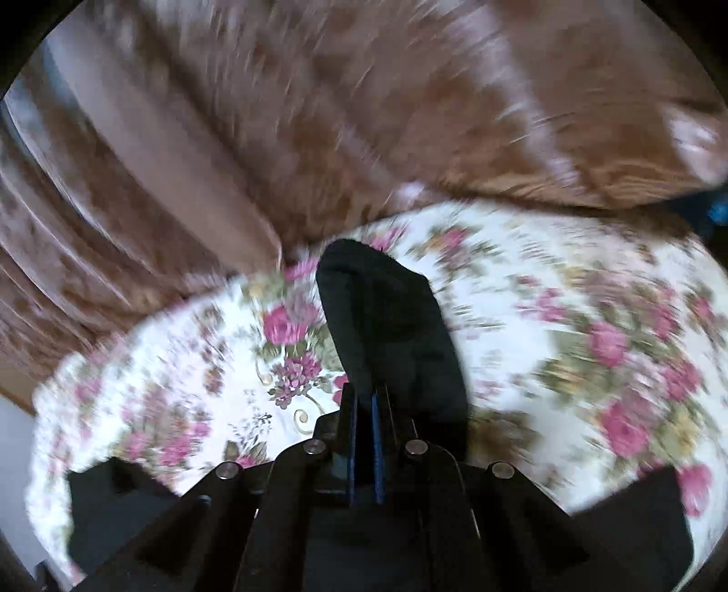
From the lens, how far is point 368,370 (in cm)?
12.2

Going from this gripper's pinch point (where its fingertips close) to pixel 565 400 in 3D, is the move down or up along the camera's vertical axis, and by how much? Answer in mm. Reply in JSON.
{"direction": "down", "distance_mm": 33}

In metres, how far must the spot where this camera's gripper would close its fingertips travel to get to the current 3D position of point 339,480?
0.065

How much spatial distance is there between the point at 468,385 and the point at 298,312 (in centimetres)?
19.7

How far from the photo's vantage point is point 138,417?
286 millimetres

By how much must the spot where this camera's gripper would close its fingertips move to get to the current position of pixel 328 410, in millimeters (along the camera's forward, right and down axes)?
(111, -31, 47)

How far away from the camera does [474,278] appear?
0.278 m

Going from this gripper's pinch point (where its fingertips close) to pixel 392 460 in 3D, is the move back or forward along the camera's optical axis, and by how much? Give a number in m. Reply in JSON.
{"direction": "back", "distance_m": 0.057}

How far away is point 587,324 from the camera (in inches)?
8.15

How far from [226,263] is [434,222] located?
308 millimetres

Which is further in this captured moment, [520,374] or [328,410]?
[328,410]

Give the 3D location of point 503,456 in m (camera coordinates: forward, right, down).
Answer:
(0.176, 0.109, 0.107)

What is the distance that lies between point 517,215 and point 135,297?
0.637 meters

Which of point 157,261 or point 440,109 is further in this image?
point 157,261

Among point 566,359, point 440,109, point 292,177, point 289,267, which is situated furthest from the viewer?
point 289,267

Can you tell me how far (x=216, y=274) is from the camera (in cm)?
41.1

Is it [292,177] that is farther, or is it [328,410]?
[292,177]

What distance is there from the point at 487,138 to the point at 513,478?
319 millimetres

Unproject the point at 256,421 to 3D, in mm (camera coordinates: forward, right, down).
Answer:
(249, -104, 102)

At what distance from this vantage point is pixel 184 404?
0.281m

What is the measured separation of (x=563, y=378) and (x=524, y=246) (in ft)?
0.536

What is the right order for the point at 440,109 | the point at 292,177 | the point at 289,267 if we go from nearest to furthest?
the point at 440,109 → the point at 292,177 → the point at 289,267

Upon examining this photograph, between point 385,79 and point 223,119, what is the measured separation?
0.586 feet

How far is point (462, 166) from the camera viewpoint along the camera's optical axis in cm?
30.4

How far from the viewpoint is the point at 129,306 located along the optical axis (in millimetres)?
402

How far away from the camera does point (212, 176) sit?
0.824 ft

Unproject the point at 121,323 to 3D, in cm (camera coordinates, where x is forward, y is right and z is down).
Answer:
(42.3, -50.1, 1.3)
